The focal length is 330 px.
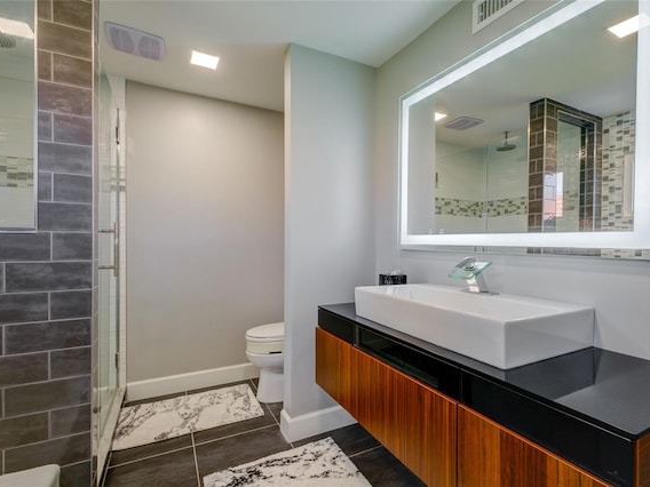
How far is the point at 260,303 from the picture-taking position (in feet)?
9.65

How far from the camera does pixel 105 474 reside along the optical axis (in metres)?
1.73

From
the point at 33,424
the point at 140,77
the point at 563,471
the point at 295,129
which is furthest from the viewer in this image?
the point at 140,77

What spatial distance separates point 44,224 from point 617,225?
7.34 feet

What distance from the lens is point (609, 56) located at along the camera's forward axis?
1126 mm

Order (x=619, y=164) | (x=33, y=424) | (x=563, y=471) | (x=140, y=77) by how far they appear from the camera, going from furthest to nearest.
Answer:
1. (x=140, y=77)
2. (x=33, y=424)
3. (x=619, y=164)
4. (x=563, y=471)

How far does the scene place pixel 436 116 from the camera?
1.90 m

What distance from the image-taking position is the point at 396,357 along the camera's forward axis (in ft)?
4.30

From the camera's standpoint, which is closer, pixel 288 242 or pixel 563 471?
pixel 563 471

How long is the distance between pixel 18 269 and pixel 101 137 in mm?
748

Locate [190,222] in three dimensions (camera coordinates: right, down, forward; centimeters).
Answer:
(-108, -17, 269)

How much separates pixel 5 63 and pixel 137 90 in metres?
1.13

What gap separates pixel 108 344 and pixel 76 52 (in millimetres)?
1569

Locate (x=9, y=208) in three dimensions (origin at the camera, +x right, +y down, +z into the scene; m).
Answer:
(-1.33, -0.15, 1.44)

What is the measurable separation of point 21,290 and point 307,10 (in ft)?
6.12

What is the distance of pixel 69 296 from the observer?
1.49 m

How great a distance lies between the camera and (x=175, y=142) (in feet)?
8.61

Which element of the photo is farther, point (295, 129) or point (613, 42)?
point (295, 129)

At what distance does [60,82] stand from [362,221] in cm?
170

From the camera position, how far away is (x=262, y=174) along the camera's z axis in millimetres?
2940

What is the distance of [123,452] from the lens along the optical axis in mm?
1905

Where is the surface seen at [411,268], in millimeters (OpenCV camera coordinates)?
(535, 151, 2001)

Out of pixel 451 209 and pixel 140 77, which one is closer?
pixel 451 209
